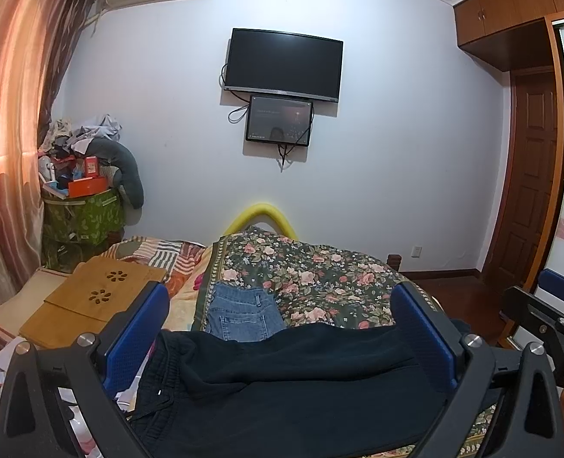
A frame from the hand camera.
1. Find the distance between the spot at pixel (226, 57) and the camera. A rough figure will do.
142 centimeters
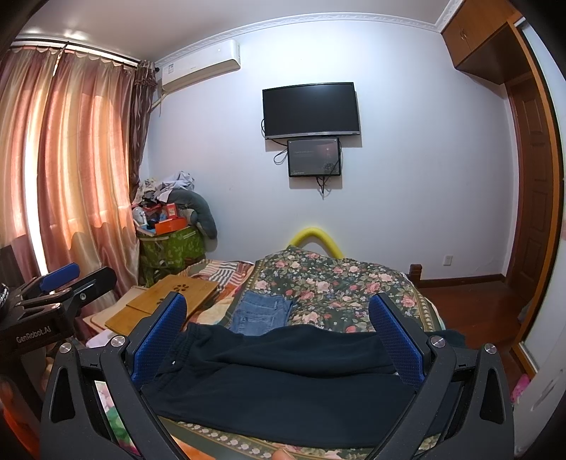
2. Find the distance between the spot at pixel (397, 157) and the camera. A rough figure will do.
143 centimeters
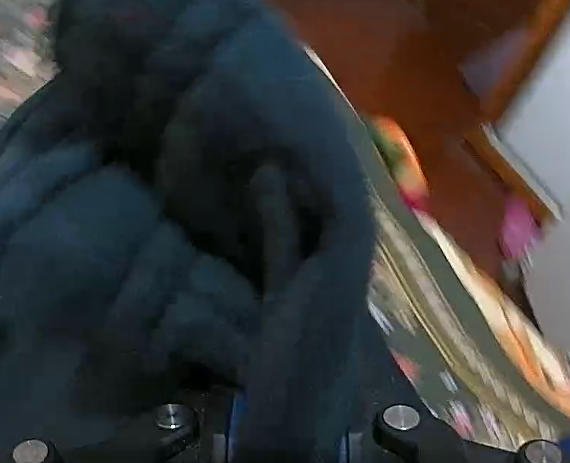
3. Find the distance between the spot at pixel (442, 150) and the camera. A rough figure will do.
141 centimeters
